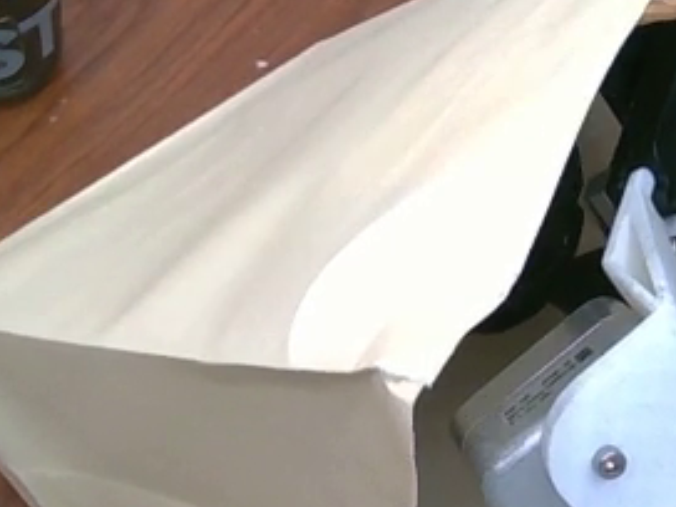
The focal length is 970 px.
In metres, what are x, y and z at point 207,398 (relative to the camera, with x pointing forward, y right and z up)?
(0.170, -0.022, -0.025)

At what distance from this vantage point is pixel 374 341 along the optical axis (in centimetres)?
13.5

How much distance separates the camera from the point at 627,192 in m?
0.18

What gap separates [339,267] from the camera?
6.00 inches

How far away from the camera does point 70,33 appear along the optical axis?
50.9 centimetres

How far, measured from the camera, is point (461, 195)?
0.477ft

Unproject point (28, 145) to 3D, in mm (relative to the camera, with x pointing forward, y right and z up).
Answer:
(471, -139, 47)

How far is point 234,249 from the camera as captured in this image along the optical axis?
0.18 metres

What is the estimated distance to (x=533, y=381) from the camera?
0.17 m

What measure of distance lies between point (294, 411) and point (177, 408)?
38 millimetres

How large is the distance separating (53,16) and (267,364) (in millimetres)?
343

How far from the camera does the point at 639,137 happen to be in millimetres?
195

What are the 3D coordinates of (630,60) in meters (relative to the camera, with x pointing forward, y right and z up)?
(0.225, 0.068, 0.045)

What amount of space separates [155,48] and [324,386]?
15.71 inches

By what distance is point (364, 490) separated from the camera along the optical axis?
0.489ft
